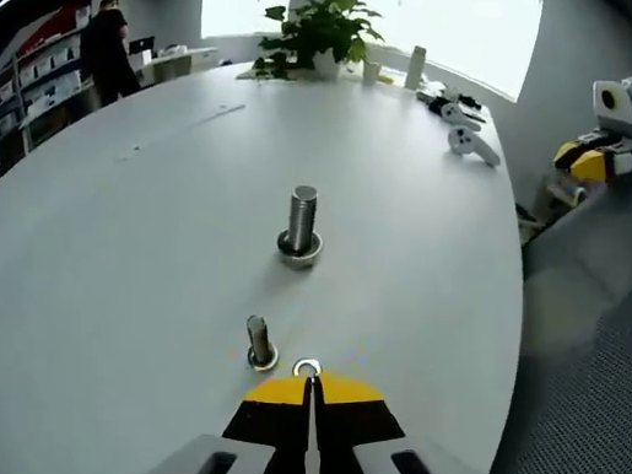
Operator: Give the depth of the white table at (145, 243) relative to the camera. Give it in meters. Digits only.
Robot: 0.22
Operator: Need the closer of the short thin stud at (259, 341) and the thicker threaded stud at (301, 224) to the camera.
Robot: short thin stud
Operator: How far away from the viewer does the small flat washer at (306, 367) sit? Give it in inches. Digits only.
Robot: 6
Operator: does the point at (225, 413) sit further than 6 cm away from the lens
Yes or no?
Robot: yes
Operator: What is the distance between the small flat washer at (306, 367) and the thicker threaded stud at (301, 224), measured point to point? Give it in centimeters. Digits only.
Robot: 10
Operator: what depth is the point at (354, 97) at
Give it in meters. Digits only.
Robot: 0.66
